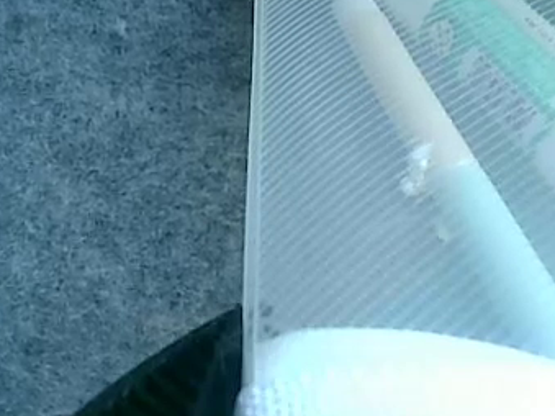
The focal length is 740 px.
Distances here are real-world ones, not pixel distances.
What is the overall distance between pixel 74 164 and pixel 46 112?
0.02 metres

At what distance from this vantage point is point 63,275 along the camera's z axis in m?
0.24

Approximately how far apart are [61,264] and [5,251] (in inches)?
0.73

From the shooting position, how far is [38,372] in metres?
0.24

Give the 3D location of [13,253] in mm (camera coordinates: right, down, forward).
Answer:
(-86, 15, 240)

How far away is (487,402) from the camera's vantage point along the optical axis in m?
0.10

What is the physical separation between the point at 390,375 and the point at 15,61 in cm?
18.7

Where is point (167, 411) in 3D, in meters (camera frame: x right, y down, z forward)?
(-0.016, 0.029, 0.105)

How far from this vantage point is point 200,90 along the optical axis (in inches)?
9.48

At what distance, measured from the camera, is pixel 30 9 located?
9.52 inches

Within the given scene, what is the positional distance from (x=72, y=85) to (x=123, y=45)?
0.02m

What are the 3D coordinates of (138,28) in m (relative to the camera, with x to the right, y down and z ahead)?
(-0.045, -0.058, 0.241)

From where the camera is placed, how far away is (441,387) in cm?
9.9

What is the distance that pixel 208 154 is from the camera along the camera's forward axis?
240 mm

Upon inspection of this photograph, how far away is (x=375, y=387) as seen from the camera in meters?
0.10

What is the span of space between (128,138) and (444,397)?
16.6cm

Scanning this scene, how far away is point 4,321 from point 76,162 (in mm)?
57

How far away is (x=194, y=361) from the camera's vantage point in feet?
0.38
